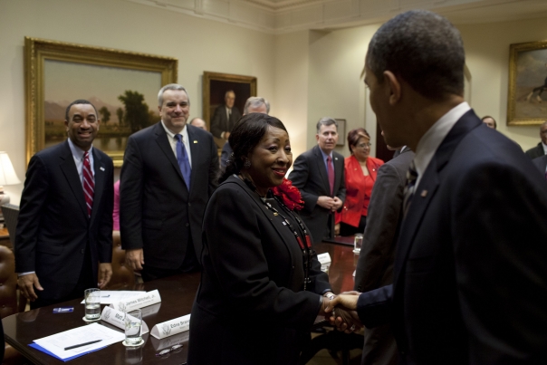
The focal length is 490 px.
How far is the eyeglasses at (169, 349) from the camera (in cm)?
205.3
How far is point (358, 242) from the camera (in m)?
3.869
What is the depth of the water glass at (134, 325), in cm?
207.0
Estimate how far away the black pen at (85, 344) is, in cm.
207.1
